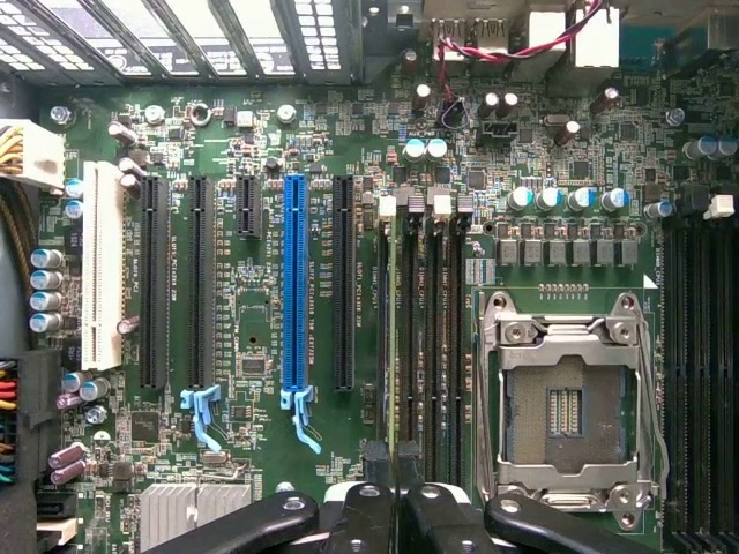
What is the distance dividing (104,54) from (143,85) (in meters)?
0.022

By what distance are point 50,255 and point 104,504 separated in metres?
0.111

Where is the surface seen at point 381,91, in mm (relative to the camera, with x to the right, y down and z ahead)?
(6, -84, 200)

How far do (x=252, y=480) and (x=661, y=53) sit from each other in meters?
0.258

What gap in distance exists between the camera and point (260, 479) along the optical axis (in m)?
0.197

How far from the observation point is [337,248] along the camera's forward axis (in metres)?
0.194

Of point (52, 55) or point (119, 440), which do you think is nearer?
point (52, 55)

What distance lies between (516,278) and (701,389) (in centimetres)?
9.3

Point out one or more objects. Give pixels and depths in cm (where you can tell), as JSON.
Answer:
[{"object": "ram", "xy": [393, 335]}, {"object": "bare CPU socket", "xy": [566, 404], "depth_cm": 19.5}, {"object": "bright-blue slot strip", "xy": [295, 290], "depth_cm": 19.1}]

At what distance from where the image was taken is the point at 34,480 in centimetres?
17.8

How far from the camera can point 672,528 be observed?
7.65 inches

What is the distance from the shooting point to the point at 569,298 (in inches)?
7.78

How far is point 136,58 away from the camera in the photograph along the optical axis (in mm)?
186

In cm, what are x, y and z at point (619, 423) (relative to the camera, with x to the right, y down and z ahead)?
(10.8, 6.1, 19.5)

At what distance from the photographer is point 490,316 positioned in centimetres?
19.6

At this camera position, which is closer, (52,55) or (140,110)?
(52,55)

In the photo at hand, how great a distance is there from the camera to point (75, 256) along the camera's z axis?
0.650ft
